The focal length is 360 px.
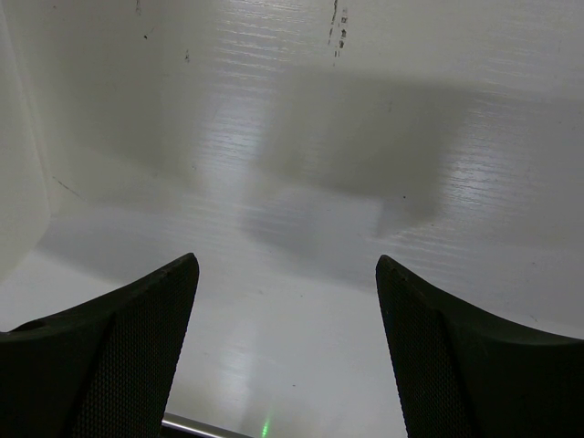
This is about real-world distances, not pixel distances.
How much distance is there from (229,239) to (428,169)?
0.330 ft

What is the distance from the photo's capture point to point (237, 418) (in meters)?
0.30

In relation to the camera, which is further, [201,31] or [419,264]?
[419,264]

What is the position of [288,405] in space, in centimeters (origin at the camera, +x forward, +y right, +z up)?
(26.8, -0.9, -14.2)

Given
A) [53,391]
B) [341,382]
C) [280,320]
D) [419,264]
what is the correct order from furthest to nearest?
1. [341,382]
2. [280,320]
3. [419,264]
4. [53,391]

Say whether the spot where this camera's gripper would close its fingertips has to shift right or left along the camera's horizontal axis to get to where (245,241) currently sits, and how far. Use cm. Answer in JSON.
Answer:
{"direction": "left", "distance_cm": 2.1}

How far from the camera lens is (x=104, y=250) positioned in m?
0.21

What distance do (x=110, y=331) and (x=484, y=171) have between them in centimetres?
12.9

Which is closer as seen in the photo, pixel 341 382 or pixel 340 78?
pixel 340 78

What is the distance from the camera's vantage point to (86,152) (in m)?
0.17

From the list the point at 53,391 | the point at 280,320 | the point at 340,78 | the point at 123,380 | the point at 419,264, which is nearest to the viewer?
the point at 53,391

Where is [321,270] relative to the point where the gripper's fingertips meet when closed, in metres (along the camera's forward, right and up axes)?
(0.030, 0.017, -0.008)

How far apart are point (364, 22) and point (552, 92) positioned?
0.06 m

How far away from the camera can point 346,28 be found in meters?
0.12

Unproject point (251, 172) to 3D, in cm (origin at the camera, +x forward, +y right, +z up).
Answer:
(15.5, -2.1, 1.9)

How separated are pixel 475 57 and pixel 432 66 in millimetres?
13

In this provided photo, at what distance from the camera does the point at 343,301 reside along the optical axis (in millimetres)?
189

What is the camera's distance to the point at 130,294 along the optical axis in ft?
0.32

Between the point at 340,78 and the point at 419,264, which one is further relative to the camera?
the point at 419,264

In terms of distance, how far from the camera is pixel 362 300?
18.5 cm

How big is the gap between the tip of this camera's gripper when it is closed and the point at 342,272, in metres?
0.04

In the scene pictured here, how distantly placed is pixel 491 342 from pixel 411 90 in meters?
0.09

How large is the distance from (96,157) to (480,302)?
195 millimetres

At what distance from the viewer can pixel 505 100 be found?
11.6cm

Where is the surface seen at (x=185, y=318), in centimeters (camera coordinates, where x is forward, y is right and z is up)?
(13.3, -4.3, -3.8)

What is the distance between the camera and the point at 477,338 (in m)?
0.07

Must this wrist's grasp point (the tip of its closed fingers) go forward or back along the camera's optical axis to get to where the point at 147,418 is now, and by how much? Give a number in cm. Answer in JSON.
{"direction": "back", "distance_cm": 4.8}
